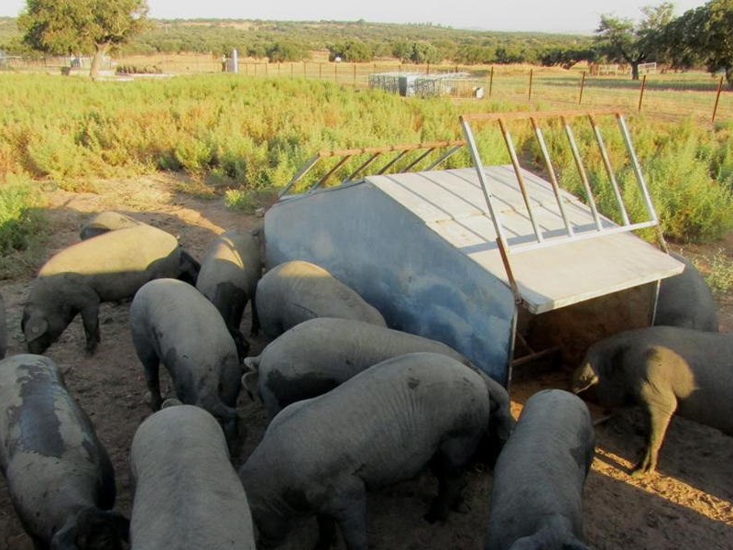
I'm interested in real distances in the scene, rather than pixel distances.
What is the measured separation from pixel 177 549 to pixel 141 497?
563 millimetres

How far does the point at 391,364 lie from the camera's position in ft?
12.9

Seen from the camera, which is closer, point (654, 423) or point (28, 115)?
point (654, 423)

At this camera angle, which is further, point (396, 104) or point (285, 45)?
point (285, 45)

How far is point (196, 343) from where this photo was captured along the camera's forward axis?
185 inches

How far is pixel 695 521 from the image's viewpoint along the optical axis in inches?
161

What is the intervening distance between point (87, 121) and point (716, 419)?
48.8 feet

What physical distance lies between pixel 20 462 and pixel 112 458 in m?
1.09

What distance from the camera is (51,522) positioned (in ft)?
10.9

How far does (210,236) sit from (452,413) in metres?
6.40

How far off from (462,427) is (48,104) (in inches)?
721

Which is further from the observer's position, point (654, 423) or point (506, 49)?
point (506, 49)

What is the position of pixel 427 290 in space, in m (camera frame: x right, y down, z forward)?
(0.48, 0.12, 5.09)

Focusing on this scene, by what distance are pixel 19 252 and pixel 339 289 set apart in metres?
5.43

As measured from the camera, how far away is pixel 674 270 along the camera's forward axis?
16.2 ft

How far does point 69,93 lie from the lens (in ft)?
70.8

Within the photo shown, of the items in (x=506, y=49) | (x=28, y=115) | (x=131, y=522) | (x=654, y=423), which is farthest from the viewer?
(x=506, y=49)

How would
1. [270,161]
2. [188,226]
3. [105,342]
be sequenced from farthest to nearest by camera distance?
1. [270,161]
2. [188,226]
3. [105,342]

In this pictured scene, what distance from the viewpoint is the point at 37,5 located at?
3817 cm

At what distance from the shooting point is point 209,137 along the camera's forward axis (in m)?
13.5

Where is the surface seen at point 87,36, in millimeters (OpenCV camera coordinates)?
(-16367, -14007, 37963)

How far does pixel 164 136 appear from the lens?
13719 millimetres

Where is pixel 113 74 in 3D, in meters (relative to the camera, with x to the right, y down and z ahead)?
(-14.71, -11.63, 37.58)
